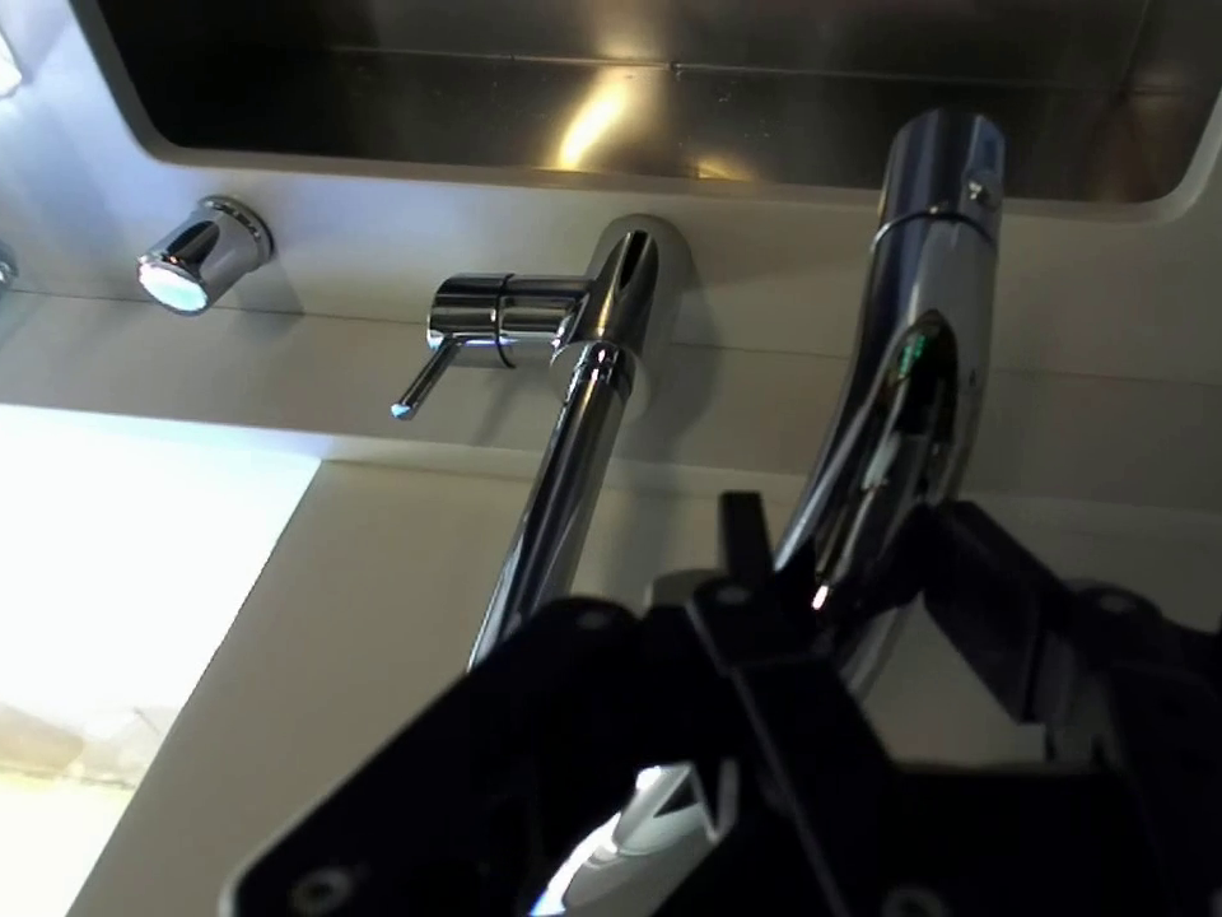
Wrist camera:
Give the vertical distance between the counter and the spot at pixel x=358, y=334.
2.0 cm
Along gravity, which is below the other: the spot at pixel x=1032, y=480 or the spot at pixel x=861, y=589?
the spot at pixel x=1032, y=480
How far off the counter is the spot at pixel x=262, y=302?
0.0 cm
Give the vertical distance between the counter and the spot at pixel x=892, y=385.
30.2 cm
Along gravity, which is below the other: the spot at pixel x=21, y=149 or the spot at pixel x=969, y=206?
the spot at pixel x=21, y=149
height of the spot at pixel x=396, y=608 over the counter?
18.9 cm
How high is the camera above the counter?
44.6 cm
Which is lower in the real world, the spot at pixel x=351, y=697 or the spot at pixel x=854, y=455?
the spot at pixel x=351, y=697
